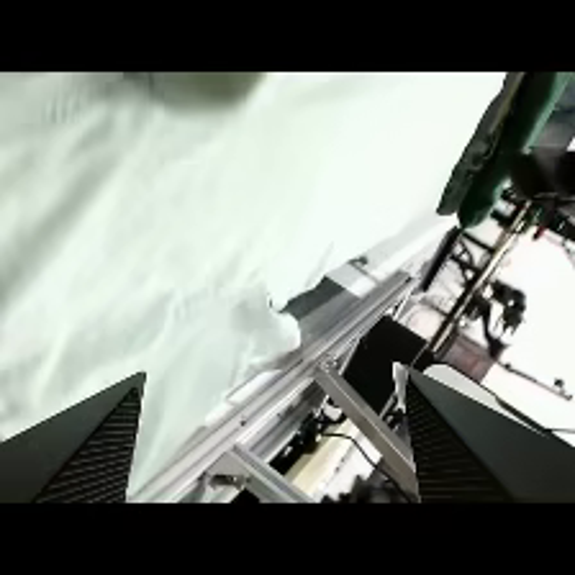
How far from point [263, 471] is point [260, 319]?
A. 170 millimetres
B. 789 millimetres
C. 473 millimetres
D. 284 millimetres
A.
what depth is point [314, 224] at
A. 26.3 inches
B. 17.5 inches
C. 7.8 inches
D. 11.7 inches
B.
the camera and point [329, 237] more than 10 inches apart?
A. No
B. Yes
B.
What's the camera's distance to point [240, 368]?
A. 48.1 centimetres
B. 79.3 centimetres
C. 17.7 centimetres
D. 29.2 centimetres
A.
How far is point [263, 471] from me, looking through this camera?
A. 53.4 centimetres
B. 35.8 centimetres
A.
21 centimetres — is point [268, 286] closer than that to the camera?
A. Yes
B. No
B.
